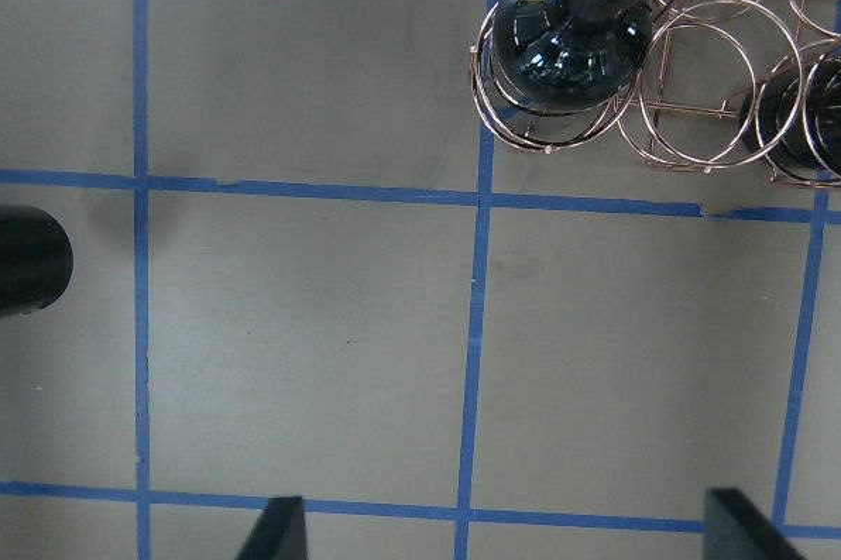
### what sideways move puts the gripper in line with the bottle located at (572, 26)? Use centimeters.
3.6 cm to the right

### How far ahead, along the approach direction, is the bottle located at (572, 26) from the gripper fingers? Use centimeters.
11.7 cm

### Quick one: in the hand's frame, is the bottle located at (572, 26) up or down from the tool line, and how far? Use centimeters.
14.1 cm up

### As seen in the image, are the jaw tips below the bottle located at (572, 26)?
yes

